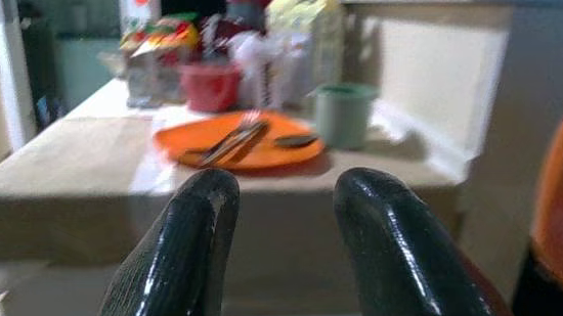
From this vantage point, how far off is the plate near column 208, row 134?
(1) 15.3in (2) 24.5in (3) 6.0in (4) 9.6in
(2)
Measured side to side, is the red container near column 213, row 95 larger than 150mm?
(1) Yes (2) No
(2)
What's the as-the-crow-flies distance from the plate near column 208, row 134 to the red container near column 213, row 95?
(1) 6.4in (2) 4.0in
(1)
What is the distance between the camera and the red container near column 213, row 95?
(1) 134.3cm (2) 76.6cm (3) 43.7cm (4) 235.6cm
(2)
